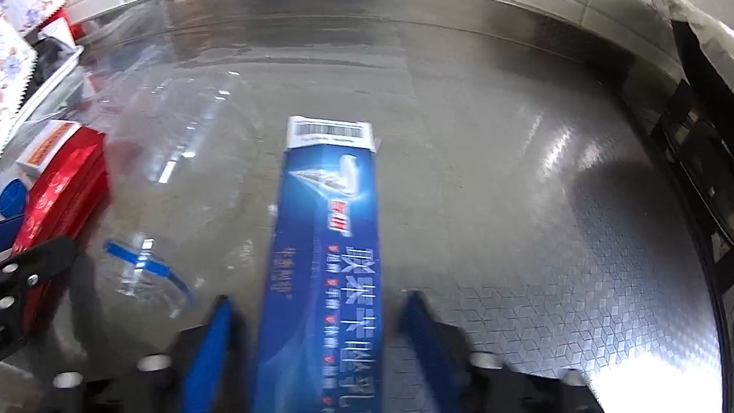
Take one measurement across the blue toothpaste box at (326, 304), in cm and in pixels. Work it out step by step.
Real size ~ 3.9 cm
Endpoints: (262, 302), (382, 307)
Apparent size = sqrt((382 - 262)**2 + (307 - 302)**2) = 120 px
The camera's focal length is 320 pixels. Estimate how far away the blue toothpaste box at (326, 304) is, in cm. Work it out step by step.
Depth = focal length * real size / apparent size = 320 * 3.9 / 120 = 10.4 cm
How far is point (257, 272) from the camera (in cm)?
13.4
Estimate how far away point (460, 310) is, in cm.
12.2
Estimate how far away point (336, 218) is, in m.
0.117
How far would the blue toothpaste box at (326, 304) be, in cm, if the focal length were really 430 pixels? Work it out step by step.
Depth = focal length * real size / apparent size = 430 * 3.9 / 120 = 14.0 cm
